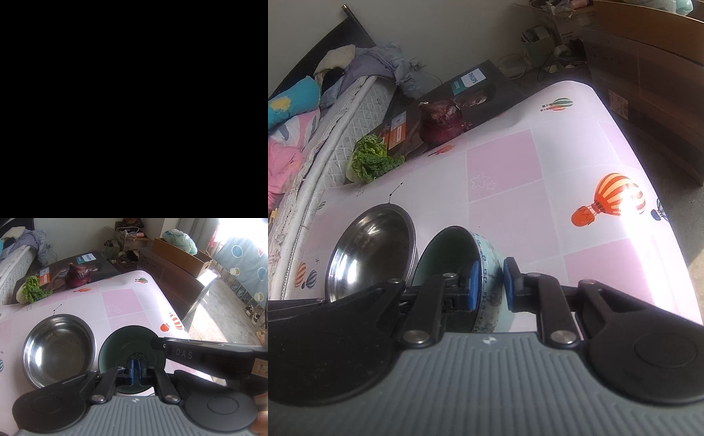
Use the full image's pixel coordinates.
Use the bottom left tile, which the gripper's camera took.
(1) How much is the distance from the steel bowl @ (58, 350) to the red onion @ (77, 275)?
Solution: About 0.260 meters.
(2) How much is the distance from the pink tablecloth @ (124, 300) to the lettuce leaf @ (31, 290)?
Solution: About 0.319 meters.
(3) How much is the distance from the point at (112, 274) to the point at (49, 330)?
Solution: About 0.348 meters.
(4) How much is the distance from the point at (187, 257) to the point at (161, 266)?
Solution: About 0.204 meters.
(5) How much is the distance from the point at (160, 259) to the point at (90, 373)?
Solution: About 0.823 meters.
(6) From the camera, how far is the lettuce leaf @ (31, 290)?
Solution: Around 0.291 meters.
